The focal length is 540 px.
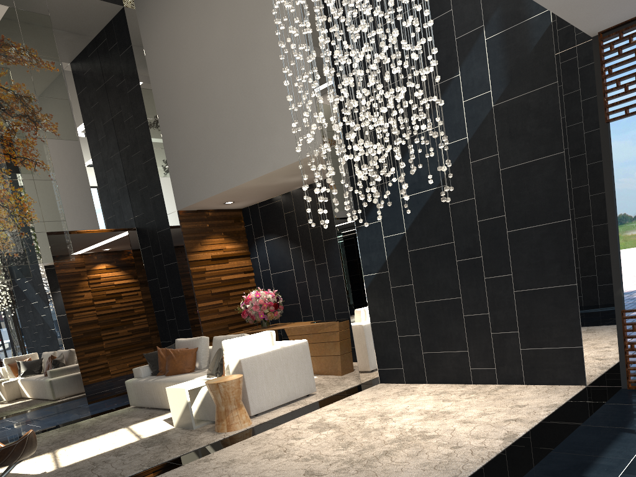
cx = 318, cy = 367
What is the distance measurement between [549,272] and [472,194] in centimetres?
105

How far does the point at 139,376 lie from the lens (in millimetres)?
7530

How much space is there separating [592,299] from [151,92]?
23.3 ft

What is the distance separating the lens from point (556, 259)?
4.74 m

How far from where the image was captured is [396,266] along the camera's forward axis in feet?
19.4

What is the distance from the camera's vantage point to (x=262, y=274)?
369 inches

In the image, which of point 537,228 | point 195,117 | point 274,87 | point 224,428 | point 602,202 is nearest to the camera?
point 602,202

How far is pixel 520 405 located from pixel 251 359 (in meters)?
2.74

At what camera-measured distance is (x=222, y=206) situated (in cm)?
880

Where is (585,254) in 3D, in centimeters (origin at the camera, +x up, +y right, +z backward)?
(96, 228, -457)

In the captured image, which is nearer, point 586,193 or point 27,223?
point 586,193

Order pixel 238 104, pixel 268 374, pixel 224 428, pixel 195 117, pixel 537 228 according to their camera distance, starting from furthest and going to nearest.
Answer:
pixel 195 117 → pixel 238 104 → pixel 268 374 → pixel 224 428 → pixel 537 228

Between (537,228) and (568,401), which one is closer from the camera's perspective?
(568,401)

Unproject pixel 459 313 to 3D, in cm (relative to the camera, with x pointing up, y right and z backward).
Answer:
(55, 145, -551)

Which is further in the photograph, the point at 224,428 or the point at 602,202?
the point at 224,428

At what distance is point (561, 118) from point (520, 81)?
19.7 inches

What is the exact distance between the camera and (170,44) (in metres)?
7.66

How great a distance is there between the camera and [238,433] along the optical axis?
17.3ft

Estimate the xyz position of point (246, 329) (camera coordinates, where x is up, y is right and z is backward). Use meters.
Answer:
(0.66, -1.26, -9.39)

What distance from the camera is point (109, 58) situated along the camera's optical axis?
8.80 m

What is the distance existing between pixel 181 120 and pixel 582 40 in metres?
5.60

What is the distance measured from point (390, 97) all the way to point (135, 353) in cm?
935

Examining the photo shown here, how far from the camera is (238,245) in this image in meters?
9.32
